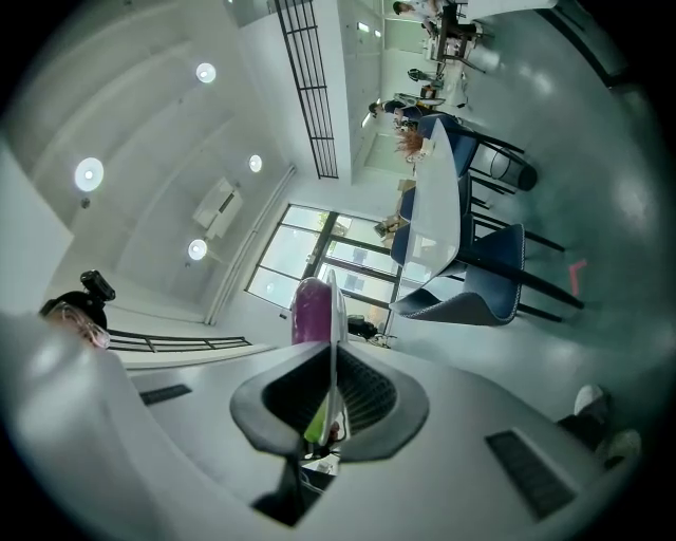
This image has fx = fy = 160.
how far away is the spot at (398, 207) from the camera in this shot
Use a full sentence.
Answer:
The depth of the spot at (398, 207) is 4.33 m.
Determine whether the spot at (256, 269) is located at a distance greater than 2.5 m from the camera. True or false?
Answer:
True
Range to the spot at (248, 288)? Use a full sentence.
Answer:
The camera is separated from the spot at (248, 288) by 4.84 m.
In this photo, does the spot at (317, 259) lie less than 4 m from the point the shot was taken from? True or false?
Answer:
False
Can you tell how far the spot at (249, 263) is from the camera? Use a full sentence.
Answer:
The camera is separated from the spot at (249, 263) by 4.86 m.
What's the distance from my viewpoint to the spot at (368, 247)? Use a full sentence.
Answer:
The z-distance from the camera to the spot at (368, 247) is 4.93 m.
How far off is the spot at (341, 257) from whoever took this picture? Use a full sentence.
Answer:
The spot at (341, 257) is at a depth of 4.92 m.
